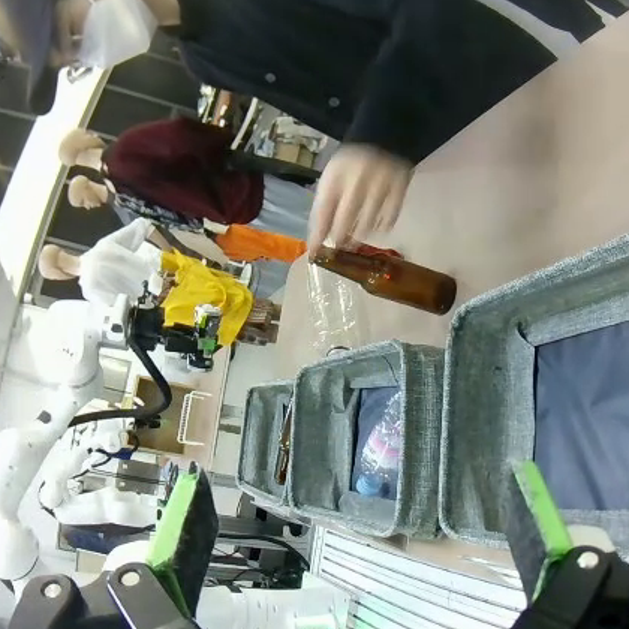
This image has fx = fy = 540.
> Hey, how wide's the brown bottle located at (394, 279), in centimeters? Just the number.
5.0
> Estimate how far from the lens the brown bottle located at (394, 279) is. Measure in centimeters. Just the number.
66.3
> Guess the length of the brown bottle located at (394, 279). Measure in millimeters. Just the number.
186
